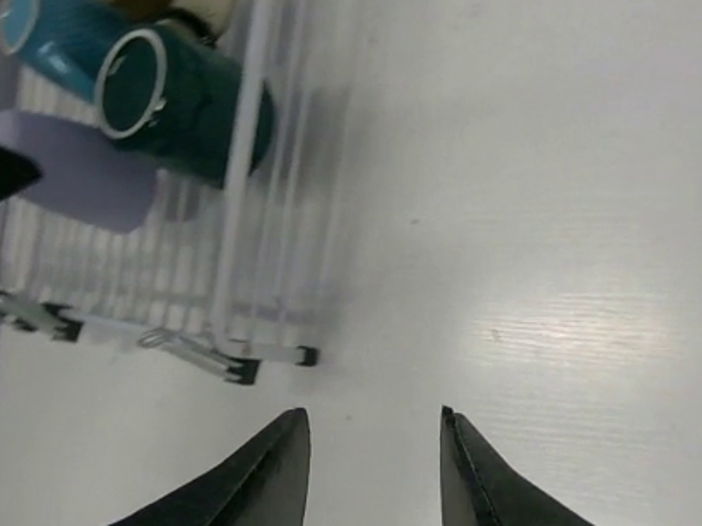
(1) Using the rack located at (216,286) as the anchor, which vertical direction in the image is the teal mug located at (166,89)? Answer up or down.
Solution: Up
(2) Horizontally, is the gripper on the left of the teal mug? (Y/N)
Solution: N
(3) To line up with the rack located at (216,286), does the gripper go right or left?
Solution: Left
